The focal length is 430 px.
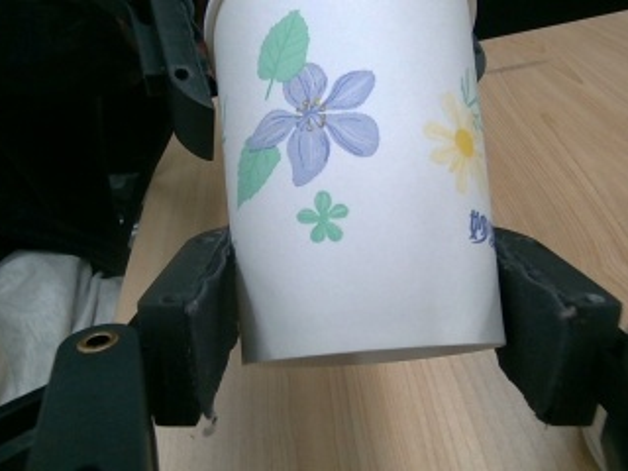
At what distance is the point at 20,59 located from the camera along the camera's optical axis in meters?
0.286

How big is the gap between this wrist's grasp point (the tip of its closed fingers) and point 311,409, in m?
0.135

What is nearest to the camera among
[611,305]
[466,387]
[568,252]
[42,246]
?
[611,305]

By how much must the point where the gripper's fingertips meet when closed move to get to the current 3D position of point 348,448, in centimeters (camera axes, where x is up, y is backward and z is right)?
(-9.4, -8.9, 0.5)

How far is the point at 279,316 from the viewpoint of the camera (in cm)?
7.6

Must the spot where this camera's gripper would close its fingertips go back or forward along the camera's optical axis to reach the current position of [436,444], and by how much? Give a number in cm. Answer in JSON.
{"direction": "forward", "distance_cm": 8.3}

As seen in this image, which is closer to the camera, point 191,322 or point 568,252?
point 191,322

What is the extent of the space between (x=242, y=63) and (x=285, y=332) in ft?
0.171

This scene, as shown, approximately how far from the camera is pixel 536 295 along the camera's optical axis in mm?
73

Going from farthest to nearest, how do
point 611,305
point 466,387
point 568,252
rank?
point 568,252, point 466,387, point 611,305

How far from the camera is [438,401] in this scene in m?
0.209

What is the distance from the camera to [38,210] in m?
0.320

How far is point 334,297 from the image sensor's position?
72 millimetres

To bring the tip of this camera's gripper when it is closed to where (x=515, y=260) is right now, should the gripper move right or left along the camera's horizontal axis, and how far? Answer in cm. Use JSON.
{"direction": "right", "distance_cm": 2.7}

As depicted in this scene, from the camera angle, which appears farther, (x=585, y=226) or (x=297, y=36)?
(x=585, y=226)

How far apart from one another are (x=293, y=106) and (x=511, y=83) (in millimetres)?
394

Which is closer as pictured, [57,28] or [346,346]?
[346,346]

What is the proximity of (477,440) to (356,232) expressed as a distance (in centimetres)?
16.8

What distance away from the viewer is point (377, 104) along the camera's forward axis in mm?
74

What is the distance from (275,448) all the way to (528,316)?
0.555 feet

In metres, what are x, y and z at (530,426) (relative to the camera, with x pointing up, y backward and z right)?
(-0.088, -0.193, 0.100)

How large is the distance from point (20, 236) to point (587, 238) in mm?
384

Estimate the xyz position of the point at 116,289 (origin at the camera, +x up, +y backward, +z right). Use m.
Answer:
(-0.043, -0.339, -0.155)

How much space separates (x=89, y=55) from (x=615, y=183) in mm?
370

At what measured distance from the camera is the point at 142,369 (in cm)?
6.1

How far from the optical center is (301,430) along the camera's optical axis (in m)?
0.211

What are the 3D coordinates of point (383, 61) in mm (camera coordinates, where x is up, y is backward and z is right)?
(31, -75, 12)
